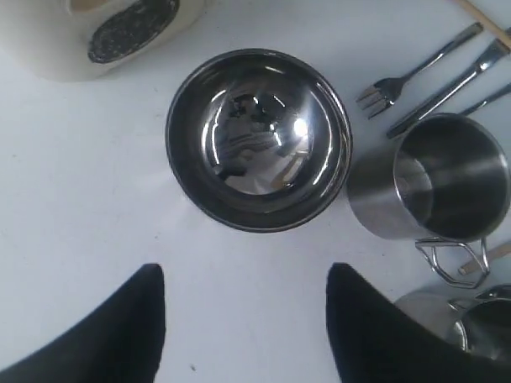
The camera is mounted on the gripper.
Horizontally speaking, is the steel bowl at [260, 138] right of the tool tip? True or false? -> True
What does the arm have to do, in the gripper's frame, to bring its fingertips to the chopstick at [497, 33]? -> Right by 230 mm / up by 66 mm / forward by 300 mm
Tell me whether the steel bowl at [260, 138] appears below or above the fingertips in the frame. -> Above
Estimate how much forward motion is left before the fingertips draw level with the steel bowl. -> 169 mm
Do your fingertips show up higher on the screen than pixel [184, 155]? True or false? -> False
